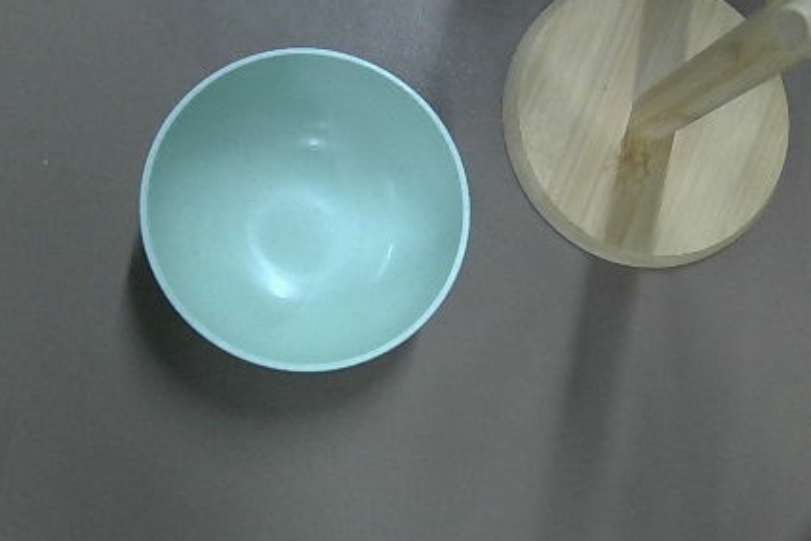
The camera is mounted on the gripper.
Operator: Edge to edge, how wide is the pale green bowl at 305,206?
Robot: 13.3 centimeters
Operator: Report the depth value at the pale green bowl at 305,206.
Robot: 40.9 centimeters
